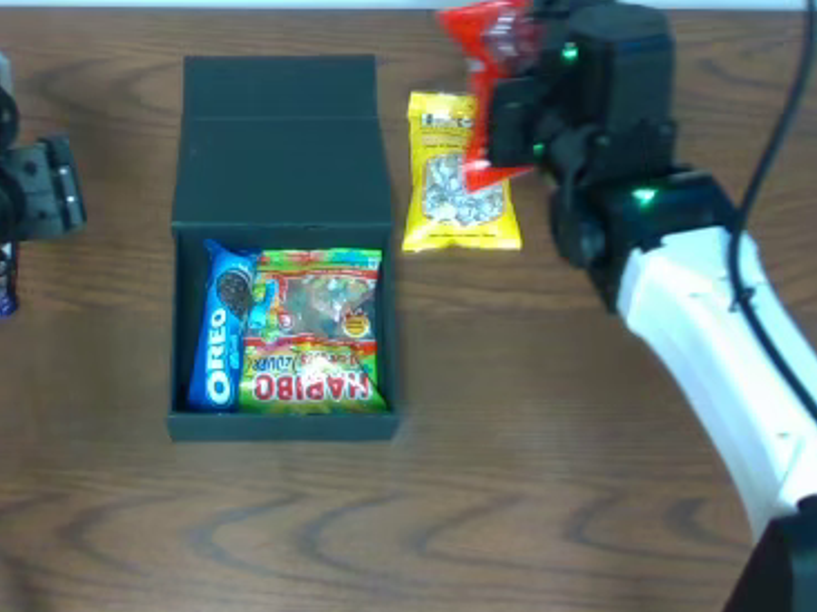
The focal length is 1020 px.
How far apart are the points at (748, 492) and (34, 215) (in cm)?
49.3
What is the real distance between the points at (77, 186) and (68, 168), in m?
0.01
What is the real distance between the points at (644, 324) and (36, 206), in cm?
41.4
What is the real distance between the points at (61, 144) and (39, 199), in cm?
4.5
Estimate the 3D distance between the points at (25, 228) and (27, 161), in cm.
4.9
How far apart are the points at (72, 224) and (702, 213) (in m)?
0.43
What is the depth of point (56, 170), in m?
0.73
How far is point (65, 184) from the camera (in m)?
0.73
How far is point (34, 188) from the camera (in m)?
0.71
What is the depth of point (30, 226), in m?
0.73
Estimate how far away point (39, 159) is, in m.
0.70
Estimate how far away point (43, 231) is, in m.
0.73
